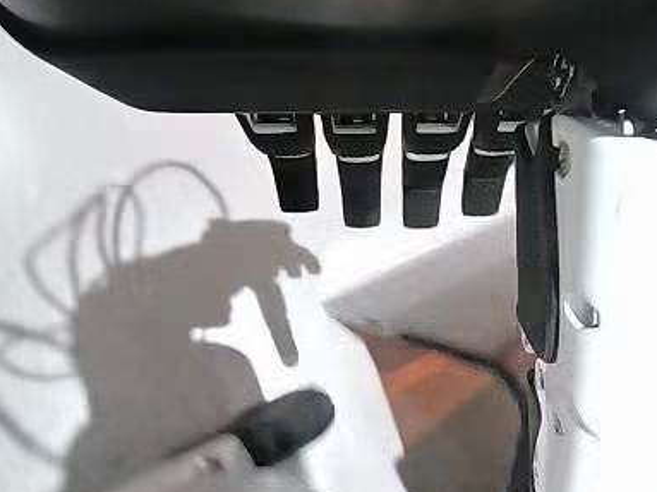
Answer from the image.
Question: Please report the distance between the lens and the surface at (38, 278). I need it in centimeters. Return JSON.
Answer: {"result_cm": 54.4}

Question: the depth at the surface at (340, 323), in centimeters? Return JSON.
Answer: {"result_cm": 60.5}

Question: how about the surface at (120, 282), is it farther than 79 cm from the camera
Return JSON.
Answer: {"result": false}

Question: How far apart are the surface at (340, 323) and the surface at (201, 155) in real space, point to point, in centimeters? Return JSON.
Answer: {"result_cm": 22.7}

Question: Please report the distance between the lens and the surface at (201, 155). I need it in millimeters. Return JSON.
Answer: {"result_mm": 597}

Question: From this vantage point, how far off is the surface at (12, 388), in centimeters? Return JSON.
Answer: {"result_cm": 52.7}

